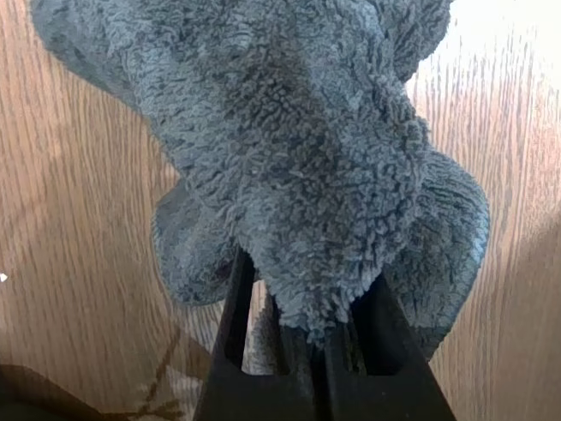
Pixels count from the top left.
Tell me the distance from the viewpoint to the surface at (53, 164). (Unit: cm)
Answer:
Roughly 45.6 centimetres.
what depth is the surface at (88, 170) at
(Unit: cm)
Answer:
46.1 centimetres from the camera.
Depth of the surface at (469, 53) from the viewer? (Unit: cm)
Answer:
45.4 centimetres or so.
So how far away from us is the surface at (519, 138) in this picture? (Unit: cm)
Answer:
The surface at (519, 138) sits about 48.5 centimetres away.
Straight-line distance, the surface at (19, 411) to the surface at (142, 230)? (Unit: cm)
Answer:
They're about 20.8 centimetres apart.
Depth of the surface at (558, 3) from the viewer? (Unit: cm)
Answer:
44.6 centimetres from the camera.
